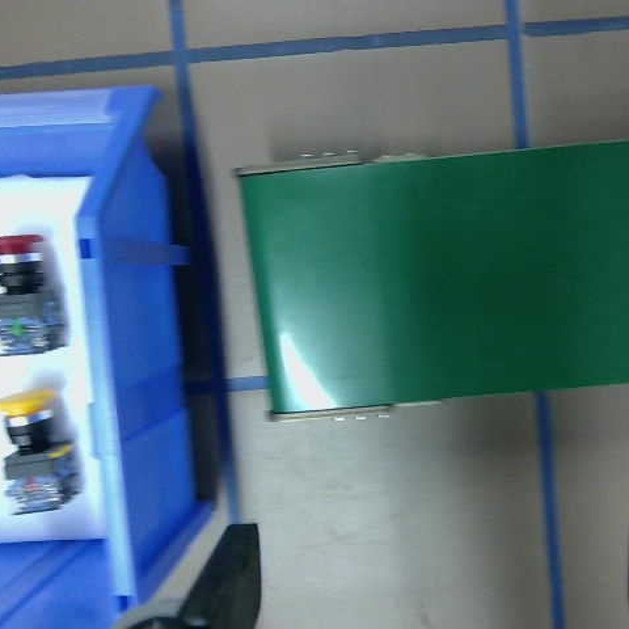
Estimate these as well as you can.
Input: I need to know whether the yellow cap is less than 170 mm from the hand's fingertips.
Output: Nope.
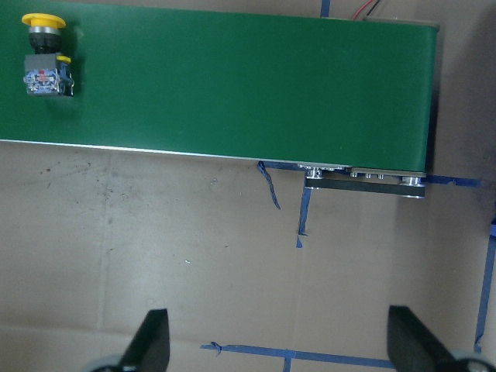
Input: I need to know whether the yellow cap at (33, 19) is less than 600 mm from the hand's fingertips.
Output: Yep.
